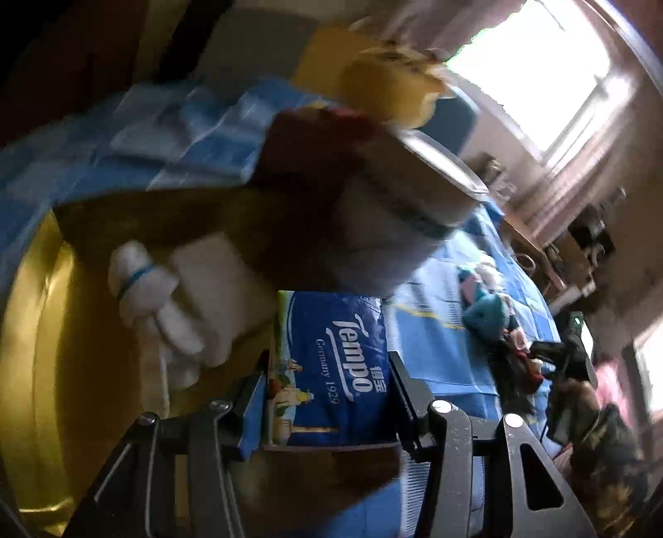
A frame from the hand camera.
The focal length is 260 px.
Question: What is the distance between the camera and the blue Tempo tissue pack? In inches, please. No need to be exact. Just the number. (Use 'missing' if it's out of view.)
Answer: 4

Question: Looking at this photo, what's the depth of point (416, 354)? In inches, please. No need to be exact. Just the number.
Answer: 11

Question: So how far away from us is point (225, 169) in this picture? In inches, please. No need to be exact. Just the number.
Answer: 12

